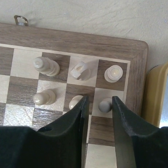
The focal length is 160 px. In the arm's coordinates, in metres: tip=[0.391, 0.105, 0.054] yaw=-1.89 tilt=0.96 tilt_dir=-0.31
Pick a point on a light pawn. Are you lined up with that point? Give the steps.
Light pawn: at (105, 105)
Going straight down, the gripper lands at: (101, 98)
Offset right in the picture ~ 0.004 m
Offset up in the picture ~ -0.006 m
Picture right, in the arm's axes = (cos(yaw), sin(yaw)) = (cos(-1.89), sin(-1.89)) = (-0.314, -0.949)
Picture up, in the arm's axes = (-sin(yaw), cos(yaw)) = (0.949, -0.314)
Move = offset right * picture right + offset up * picture up = 0.004 * (-0.314, -0.949) + (-0.006) * (0.949, -0.314) = (-0.007, -0.002) m
Goal = tip + move = (0.391, 0.105) + (-0.007, -0.002) = (0.384, 0.103) m
Distance to move = sqrt((-0.007)**2 + (-0.002)**2) = 0.007 m
Lined up (within 0.02 m)? 0.007 < 0.02, so yes
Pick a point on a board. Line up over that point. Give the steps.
Board: at (54, 38)
Going straight down, the gripper lands at: (101, 98)
Offset right in the picture ~ -0.050 m
Offset up in the picture ~ 0.065 m
Picture right, in the arm's axes = (cos(yaw), sin(yaw)) = (cos(-1.89), sin(-1.89)) = (-0.314, -0.949)
Picture up, in the arm's axes = (-sin(yaw), cos(yaw)) = (0.949, -0.314)
Move = offset right * picture right + offset up * picture up = -0.050 * (-0.314, -0.949) + 0.065 * (0.949, -0.314) = (0.077, 0.027) m
Goal = tip + move = (0.391, 0.105) + (0.077, 0.027) = (0.468, 0.132) m
Distance to move = sqrt(0.077**2 + 0.027**2) = 0.082 m
Lined up before moving (within 0.02 m)? 0.082 >= 0.02, so no
